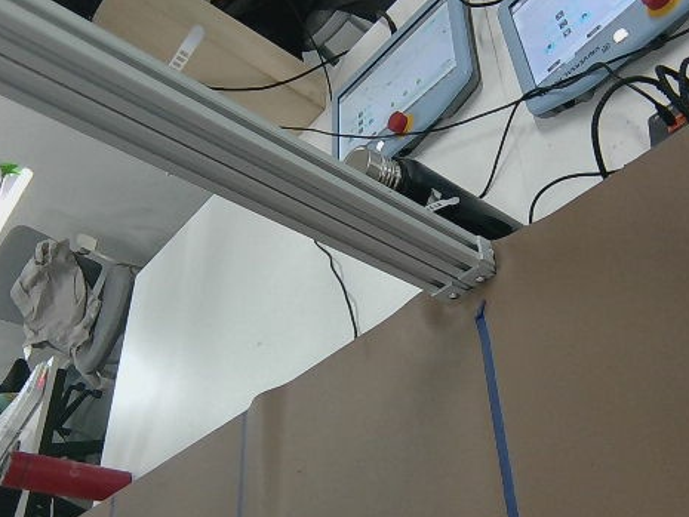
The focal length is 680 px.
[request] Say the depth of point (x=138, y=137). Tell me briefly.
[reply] From the viewpoint of this photo, point (x=138, y=137) is 45.5 cm away.
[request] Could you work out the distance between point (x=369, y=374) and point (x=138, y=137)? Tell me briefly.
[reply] The vector from point (x=369, y=374) to point (x=138, y=137) has a length of 34.9 cm.
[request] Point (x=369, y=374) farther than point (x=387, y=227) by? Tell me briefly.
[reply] The range offset of point (x=369, y=374) beyond point (x=387, y=227) is 15.5 cm.
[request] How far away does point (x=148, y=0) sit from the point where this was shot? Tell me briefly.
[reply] From the viewpoint of this photo, point (x=148, y=0) is 111.0 cm away.
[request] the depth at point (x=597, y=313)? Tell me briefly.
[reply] The z-distance from the camera to point (x=597, y=313) is 49.7 cm.
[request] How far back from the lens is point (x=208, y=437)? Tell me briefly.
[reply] Along the camera's viewing axis, point (x=208, y=437) is 93.7 cm out.
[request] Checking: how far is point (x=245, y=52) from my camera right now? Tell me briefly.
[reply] Along the camera's viewing axis, point (x=245, y=52) is 120.6 cm out.
